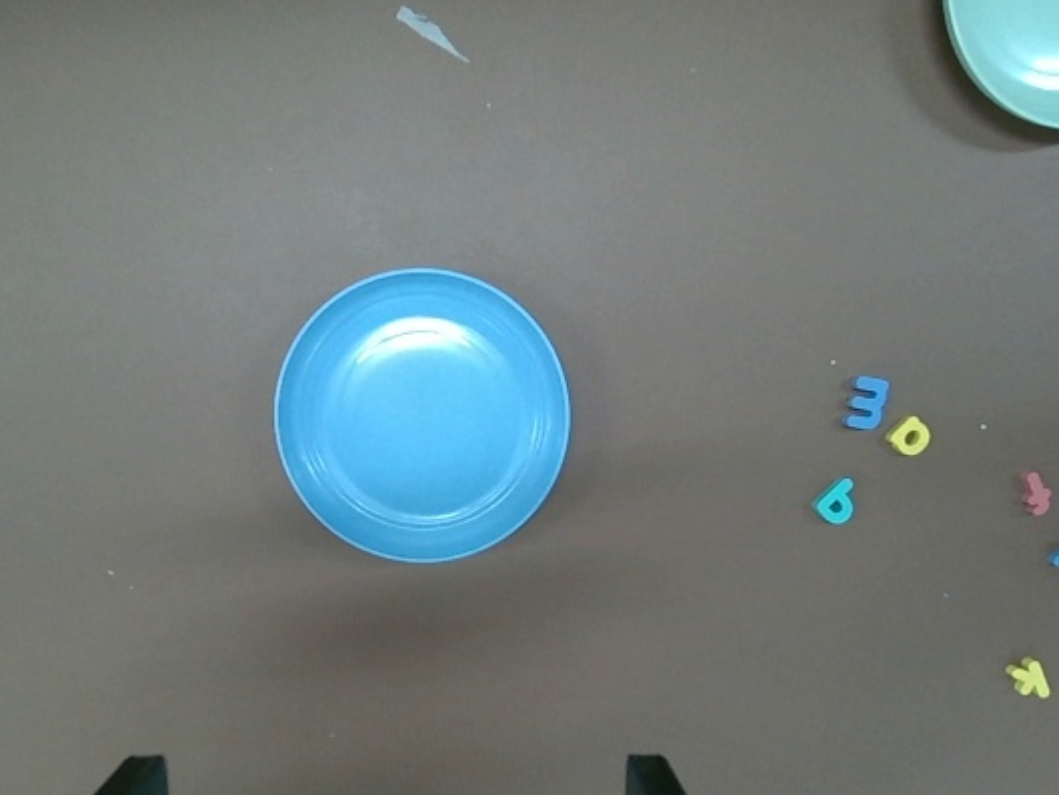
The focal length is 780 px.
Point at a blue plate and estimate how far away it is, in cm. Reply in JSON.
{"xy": [423, 411], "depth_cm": 53.7}
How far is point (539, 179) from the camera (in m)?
0.519
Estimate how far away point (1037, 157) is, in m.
0.526
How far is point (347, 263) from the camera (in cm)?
52.5
